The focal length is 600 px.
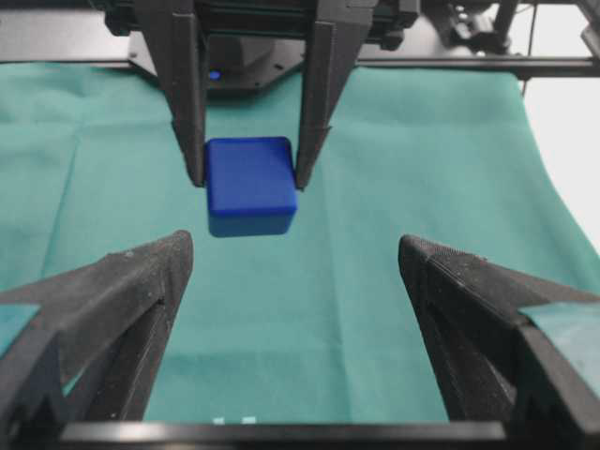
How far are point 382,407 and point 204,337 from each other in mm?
144

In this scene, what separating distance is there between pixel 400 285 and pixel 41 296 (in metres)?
0.42

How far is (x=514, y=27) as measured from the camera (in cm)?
75.7

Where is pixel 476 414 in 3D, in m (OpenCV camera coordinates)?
(0.039, 0.040, 0.123)

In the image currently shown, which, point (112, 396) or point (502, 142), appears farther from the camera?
point (502, 142)

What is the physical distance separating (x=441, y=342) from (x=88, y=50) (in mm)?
654

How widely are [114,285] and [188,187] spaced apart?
17.74 inches

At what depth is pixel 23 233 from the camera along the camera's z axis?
0.51 metres

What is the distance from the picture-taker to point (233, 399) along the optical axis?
0.43 meters

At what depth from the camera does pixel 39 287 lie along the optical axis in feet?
0.36

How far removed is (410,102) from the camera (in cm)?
64.7

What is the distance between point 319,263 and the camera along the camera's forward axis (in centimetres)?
51.1

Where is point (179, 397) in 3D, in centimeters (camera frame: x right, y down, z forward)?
(-7.9, 12.7, 43.0)

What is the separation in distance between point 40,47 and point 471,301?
693mm

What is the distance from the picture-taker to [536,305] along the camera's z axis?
10.4 cm

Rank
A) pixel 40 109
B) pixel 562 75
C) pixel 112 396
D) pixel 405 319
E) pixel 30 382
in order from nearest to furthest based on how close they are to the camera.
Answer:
pixel 30 382 < pixel 112 396 < pixel 405 319 < pixel 40 109 < pixel 562 75

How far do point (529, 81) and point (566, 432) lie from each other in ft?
2.23

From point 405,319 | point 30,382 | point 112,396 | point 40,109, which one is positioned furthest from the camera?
point 40,109

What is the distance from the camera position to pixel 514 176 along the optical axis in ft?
1.93

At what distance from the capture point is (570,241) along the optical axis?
21.07 inches

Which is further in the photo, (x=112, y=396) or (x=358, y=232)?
(x=358, y=232)

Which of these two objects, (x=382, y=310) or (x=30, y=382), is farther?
(x=382, y=310)

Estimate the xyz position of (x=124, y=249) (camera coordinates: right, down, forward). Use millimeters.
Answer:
(-141, 24, 508)
